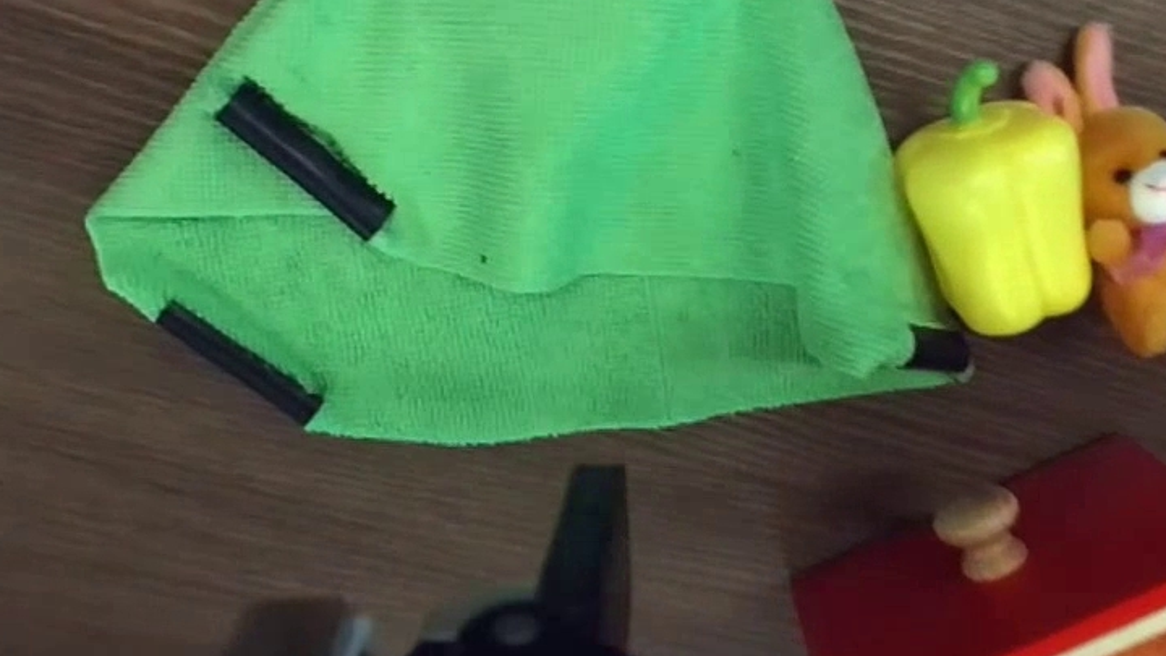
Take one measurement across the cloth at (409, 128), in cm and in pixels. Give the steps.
Actual size ≈ 19.4 cm
Edges: (127, 171), (857, 62)
Apparent size = √((857 − 127)² + (171 − 62)²) = 738 px
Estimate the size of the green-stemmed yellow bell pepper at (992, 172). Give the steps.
Actual size ≈ 6.6 cm
Edges: (958, 81), (1048, 317)
Apparent size = √((1048 − 958)² + (317 − 81)²) = 253 px
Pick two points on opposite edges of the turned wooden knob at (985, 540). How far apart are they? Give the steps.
Actual size ≈ 2.2 cm
Edges: (968, 496), (1000, 577)
Apparent size = √((1000 − 968)² + (577 − 496)²) = 87 px
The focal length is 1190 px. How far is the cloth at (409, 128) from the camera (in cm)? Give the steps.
Depth = focal length × actual size / apparent size = 1190 × 19.4 / 738 = 31.3 cm
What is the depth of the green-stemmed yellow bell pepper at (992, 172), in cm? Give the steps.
Depth = focal length × actual size / apparent size = 1190 × 6.6 / 253 = 31.0 cm
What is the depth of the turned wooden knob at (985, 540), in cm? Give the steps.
Depth = focal length × actual size / apparent size = 1190 × 2.2 / 87 = 30.1 cm
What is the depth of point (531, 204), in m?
0.315
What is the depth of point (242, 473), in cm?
35.0
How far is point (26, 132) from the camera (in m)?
0.316
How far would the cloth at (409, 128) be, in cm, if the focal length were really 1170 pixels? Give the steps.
Depth = focal length × actual size / apparent size = 1170 × 19.4 / 738 = 30.8 cm
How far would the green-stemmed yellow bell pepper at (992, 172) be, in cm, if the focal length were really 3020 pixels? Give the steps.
Depth = focal length × actual size / apparent size = 3020 × 6.6 / 253 = 78.8 cm
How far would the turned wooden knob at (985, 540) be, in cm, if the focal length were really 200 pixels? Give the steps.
Depth = focal length × actual size / apparent size = 200 × 2.2 / 87 = 5.1 cm
